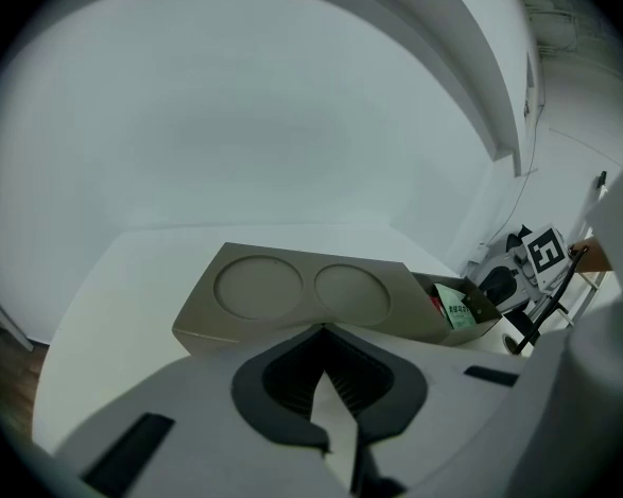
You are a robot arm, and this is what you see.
The spot at pixel (232,196) sits 33 cm from the camera.
The distance from the camera to the spot at pixel (237,304) comes out to 12 cm.
Seen from the camera, the spot at pixel (373,287) lies at a depth of 17 cm.
Comparing the spot at pixel (237,204) and the spot at pixel (470,226), the smaller distance from the camera belongs to the spot at pixel (237,204).
The spot at pixel (206,318) appears at a camera distance of 10 cm.
The spot at pixel (340,164) appears at a camera distance of 38 cm.
